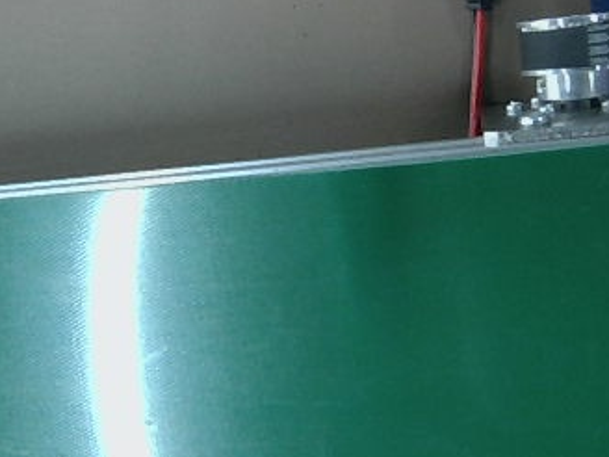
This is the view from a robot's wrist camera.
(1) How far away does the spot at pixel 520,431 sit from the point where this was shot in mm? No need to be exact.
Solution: It's 213 millimetres away.
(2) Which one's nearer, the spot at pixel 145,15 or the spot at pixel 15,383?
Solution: The spot at pixel 15,383 sits closer.
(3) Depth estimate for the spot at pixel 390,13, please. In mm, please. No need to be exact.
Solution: The depth is 260 millimetres.
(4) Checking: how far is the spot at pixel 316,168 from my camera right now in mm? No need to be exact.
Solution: The depth is 206 millimetres.
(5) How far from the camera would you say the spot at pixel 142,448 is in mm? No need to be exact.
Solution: It's roughly 231 millimetres from the lens.
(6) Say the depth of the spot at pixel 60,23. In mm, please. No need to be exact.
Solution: I'd say 278 millimetres.
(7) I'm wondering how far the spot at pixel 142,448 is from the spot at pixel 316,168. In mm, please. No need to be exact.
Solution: Around 89 millimetres, point to point.
